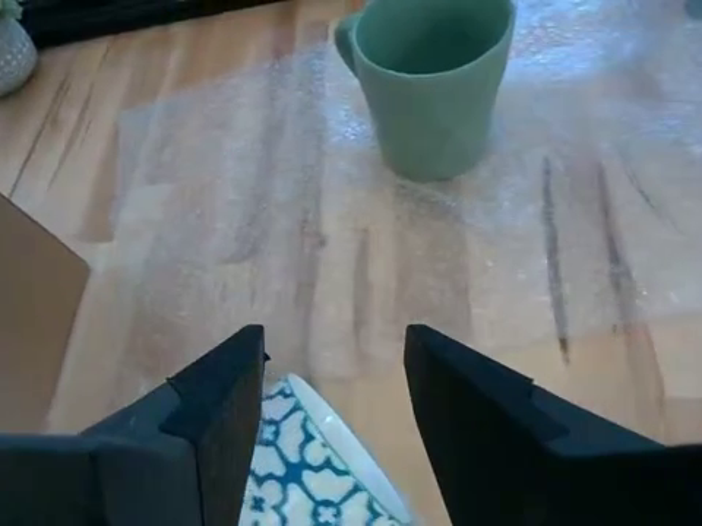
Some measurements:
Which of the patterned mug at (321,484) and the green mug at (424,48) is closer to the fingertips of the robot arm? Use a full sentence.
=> Among the patterned mug at (321,484) and the green mug at (424,48), the end effector's fingertips are closer to the patterned mug.
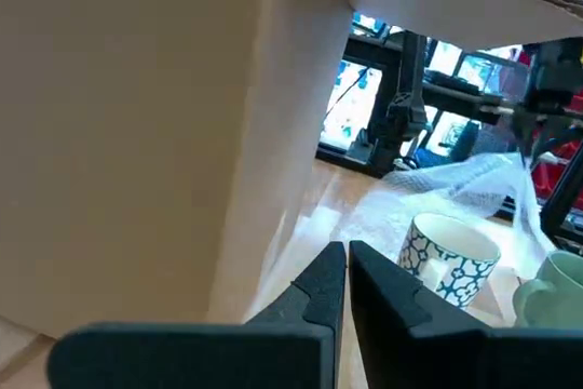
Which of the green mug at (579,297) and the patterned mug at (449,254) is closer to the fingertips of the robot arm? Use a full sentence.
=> Among the green mug at (579,297) and the patterned mug at (449,254), the end effector's fingertips are closer to the patterned mug.
